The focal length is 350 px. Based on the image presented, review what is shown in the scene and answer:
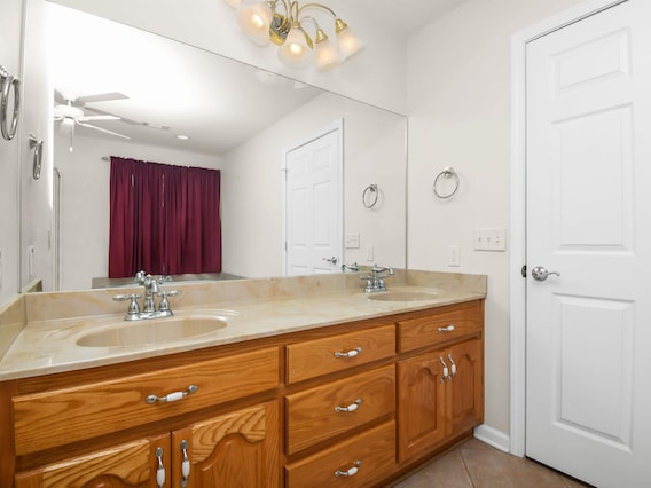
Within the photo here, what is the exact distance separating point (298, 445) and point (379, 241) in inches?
52.8

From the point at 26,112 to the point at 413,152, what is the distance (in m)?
1.94

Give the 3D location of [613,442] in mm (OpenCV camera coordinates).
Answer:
(1212, 836, 1467)

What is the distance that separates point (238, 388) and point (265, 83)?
142 cm

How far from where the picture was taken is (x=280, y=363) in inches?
45.1

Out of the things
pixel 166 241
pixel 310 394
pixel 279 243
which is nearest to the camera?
pixel 310 394

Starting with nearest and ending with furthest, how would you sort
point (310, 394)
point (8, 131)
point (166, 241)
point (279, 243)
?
1. point (8, 131)
2. point (310, 394)
3. point (166, 241)
4. point (279, 243)

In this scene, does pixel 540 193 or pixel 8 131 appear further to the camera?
pixel 540 193

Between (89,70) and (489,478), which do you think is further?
(489,478)

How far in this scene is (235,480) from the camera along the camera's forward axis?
40.7 inches

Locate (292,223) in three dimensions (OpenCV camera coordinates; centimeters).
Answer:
(-18, -11, 189)

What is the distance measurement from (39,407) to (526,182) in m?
2.02

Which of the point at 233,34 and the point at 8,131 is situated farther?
the point at 233,34

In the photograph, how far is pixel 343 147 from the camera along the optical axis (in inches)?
82.4

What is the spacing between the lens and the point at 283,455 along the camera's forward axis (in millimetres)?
1151

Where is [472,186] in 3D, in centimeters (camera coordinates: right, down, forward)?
(82, -32, 194)

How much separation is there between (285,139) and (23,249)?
1.21m

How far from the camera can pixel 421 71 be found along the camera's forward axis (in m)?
2.23

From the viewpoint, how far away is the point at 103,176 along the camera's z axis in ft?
4.44

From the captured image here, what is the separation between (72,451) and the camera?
0.82 meters

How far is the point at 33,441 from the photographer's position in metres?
0.76

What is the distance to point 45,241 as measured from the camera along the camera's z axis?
1257 millimetres

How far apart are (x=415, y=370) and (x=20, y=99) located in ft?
5.71
